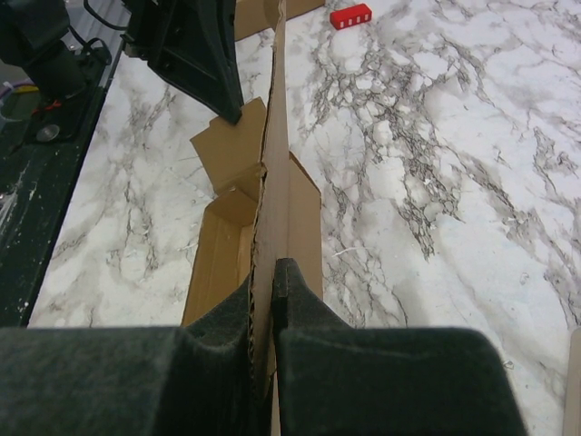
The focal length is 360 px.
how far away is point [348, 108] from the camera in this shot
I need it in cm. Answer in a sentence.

The range from the camera to point [348, 108] is 44.4 cm.

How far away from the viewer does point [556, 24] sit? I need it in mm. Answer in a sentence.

Along the camera's viewing axis, point [556, 24] is 498 mm out.

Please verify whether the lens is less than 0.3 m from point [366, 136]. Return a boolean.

false

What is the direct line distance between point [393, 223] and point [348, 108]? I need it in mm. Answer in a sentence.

Going straight from point [393, 223] to point [348, 108] covers 172 mm.

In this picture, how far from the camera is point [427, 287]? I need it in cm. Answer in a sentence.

The estimated depth of point [427, 287] from the camera is 31.5 cm.

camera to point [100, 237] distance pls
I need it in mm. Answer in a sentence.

Measured from the camera, point [100, 237] is 374 mm away.

